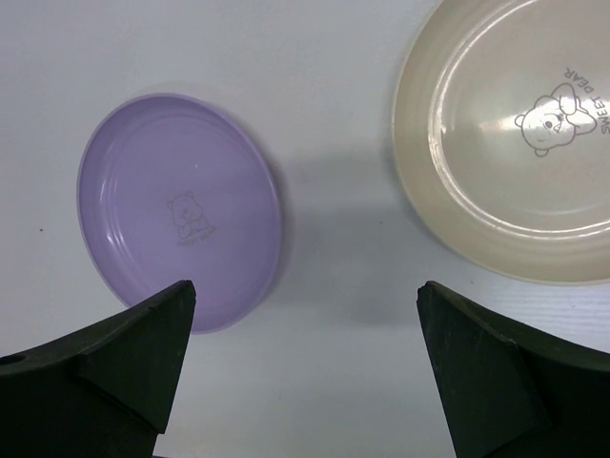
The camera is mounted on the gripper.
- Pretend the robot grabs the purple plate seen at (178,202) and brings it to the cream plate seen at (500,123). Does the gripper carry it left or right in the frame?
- right
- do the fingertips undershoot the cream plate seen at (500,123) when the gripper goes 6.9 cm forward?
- yes
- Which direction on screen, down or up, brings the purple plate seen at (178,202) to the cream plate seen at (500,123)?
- up
